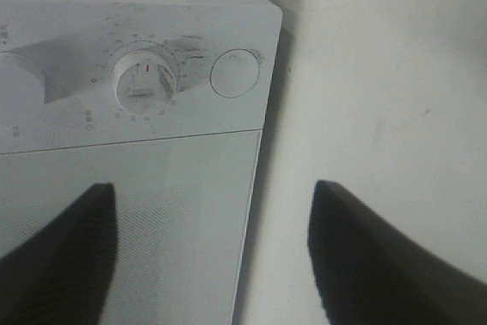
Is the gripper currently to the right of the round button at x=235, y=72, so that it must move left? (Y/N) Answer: N
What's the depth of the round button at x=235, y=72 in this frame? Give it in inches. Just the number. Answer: 11.4
